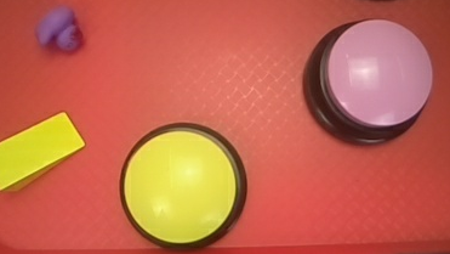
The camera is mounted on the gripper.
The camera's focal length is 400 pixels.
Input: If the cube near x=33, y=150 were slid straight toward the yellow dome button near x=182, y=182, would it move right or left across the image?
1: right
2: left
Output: 1
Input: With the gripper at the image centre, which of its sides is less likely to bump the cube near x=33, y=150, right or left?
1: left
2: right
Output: 2
